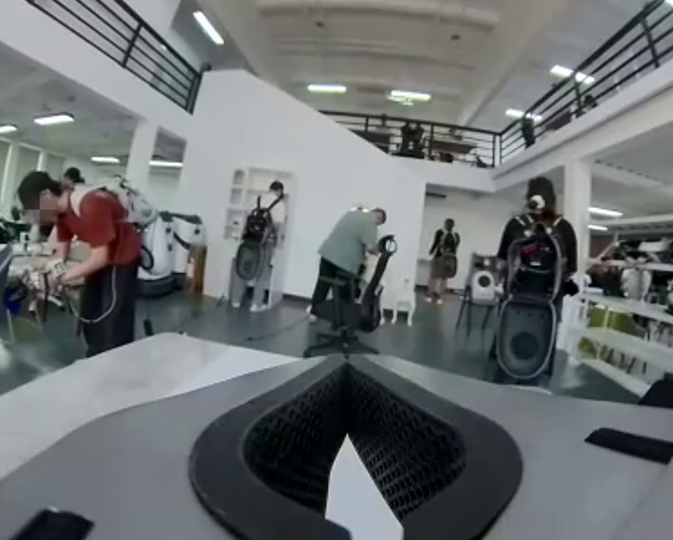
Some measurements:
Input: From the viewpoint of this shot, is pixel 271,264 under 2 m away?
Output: No.
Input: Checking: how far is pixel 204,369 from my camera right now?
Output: 0.65 m or so.
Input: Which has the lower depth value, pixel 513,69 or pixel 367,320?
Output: Going with pixel 367,320.
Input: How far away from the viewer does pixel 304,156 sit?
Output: The depth is 3.73 m.
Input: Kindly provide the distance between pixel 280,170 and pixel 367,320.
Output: My estimate is 2.58 m.
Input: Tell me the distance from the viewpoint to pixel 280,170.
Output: It's about 3.71 m away.
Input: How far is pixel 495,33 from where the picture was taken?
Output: 4.12 m from the camera.
